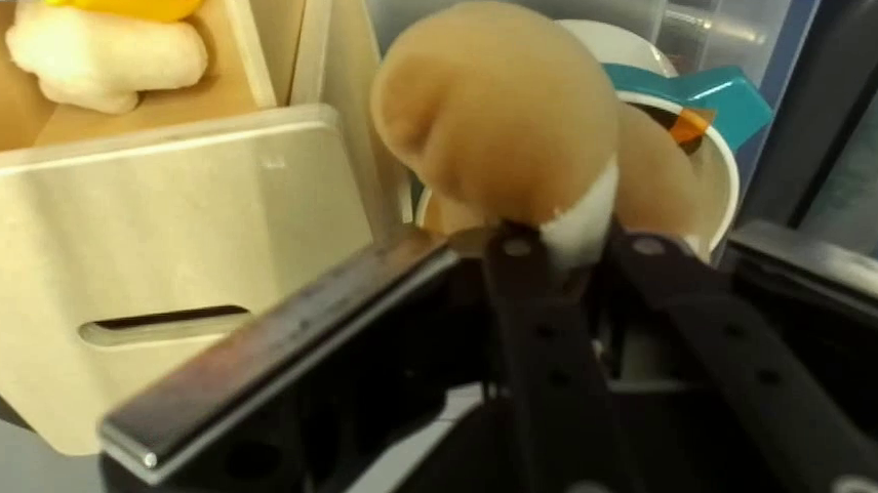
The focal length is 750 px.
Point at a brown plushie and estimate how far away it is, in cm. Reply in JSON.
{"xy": [504, 122], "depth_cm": 14.8}
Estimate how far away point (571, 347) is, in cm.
9.6
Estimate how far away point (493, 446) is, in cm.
8.8
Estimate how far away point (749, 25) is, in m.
0.32
